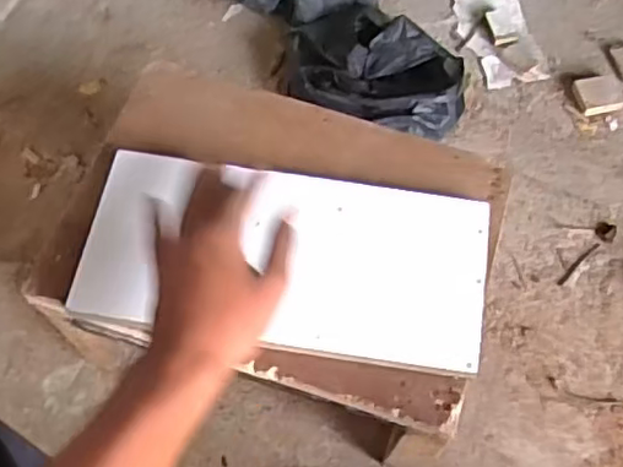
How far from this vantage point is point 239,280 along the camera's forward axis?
44.8 cm

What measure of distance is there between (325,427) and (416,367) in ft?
0.785

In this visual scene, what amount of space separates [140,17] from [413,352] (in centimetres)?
59.7

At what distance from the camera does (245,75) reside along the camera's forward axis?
0.884 metres

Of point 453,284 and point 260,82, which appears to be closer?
point 453,284

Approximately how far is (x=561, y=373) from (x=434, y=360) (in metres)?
0.286

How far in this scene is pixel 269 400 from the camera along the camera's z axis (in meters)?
0.740

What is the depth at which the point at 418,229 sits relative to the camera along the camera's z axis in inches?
21.82

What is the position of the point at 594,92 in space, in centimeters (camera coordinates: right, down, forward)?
(34.0, -16.9, 86.3)

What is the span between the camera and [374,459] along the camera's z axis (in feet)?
2.289

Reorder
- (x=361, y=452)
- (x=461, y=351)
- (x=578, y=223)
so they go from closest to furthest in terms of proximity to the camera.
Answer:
(x=461, y=351)
(x=361, y=452)
(x=578, y=223)

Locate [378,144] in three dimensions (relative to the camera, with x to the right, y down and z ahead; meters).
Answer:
(0.055, -0.072, 0.593)

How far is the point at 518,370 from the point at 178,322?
41.8 centimetres

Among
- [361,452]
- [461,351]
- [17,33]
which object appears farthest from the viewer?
[17,33]

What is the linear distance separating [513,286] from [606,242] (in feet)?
0.408

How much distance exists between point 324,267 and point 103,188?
0.174 m

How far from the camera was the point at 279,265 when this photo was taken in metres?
0.471

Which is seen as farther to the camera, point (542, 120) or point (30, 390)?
point (542, 120)

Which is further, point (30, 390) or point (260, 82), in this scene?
point (260, 82)

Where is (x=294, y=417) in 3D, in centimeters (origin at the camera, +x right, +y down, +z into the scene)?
(-1.4, 17.8, 73.2)

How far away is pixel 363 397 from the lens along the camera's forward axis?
51.8cm

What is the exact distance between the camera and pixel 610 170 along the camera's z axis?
838 millimetres

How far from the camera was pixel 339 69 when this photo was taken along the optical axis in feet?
2.681
